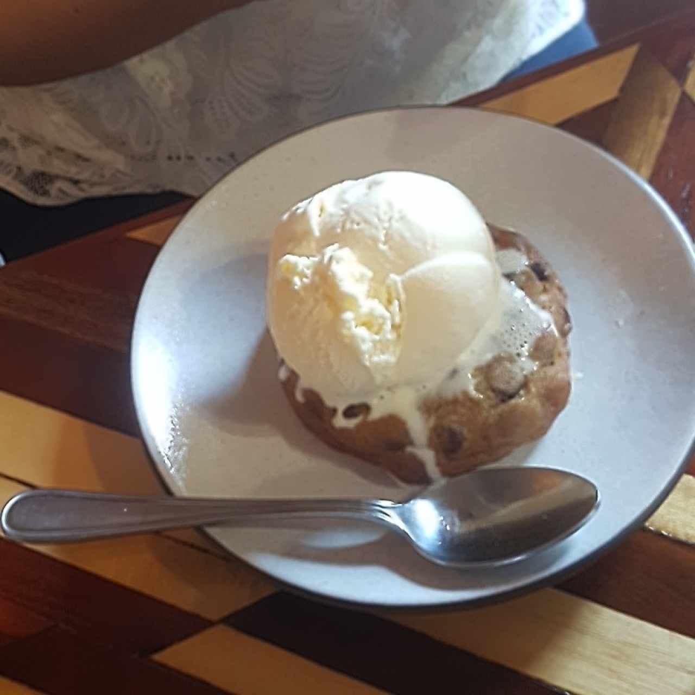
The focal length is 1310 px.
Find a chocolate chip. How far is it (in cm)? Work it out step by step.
Pixel: (504, 376)
Edge pixels: (498, 355), (511, 397)
Apparent size = √((511 − 498)² + (397 − 355)²) = 44 px
Physical size ≈ 1.3 cm
Depth = focal length × physical size ÷ apparent size = 1310 × 1.3 ÷ 44 = 38.7 cm
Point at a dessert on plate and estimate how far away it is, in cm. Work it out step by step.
Pixel: (416, 327)
Edge pixels: (288, 210), (541, 436)
Apparent size = √((541 − 288)² + (436 − 210)²) = 339 px
Physical size ≈ 9.5 cm
Depth = focal length × physical size ÷ apparent size = 1310 × 9.5 ÷ 339 = 36.7 cm
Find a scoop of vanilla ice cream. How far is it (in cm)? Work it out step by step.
Pixel: (380, 282)
Edge pixels: (278, 351), (480, 218)
Apparent size = √((480 − 278)² + (351 − 218)²) = 242 px
Physical size ≈ 6.7 cm
Depth = focal length × physical size ÷ apparent size = 1310 × 6.7 ÷ 242 = 36.3 cm
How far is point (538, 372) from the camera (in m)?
0.374
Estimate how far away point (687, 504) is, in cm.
37.1
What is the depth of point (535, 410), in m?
0.369
